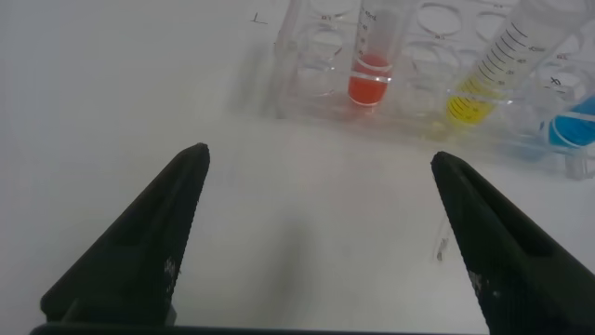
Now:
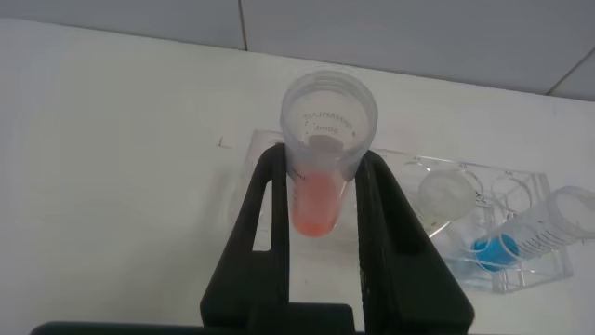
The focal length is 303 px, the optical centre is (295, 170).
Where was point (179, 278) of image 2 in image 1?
[210, 150]
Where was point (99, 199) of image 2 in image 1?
[123, 73]
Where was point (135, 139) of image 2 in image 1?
[158, 14]
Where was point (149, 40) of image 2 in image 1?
out of view
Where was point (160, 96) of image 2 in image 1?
out of view
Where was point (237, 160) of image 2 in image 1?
[272, 37]
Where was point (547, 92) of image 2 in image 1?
out of view
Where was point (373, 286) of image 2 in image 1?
on the gripper
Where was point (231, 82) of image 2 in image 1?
out of view
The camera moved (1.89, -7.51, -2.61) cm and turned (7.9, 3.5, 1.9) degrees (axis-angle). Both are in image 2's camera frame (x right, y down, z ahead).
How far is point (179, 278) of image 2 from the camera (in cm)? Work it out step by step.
In image 1: (210, 150)
Lens distortion: small
With the camera's turn undone = (210, 150) rotated by (-7.9, -3.5, -1.9) degrees = (190, 195)
Shift in y = 195 - 278 = -83 px
Pixels from centre = 195 - 170 = 25 px
Depth = (focal length · move down - pixels from centre · move ahead) / shift = (303 · (-7.51) - 25 · (-2.61)) / (-83) = (-2275.53 - (-65.25)) / (-83) = -2210.28 / (-83) = 26.6 cm
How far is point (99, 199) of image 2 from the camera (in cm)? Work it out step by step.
In image 1: (123, 73)
Lens distortion: small
With the camera's turn undone = (123, 73) rotated by (-7.9, -3.5, -1.9) degrees = (101, 121)
Shift in y = 121 - 199 = -78 px
Pixels from centre = 121 - 170 = -49 px
Depth = (focal length · move down - pixels from centre · move ahead) / shift = (303 · (-7.51) - (-49) · (-2.61)) / (-78) = (-2275.53 - 127.89) / (-78) = -2403.42 / (-78) = 30.8 cm
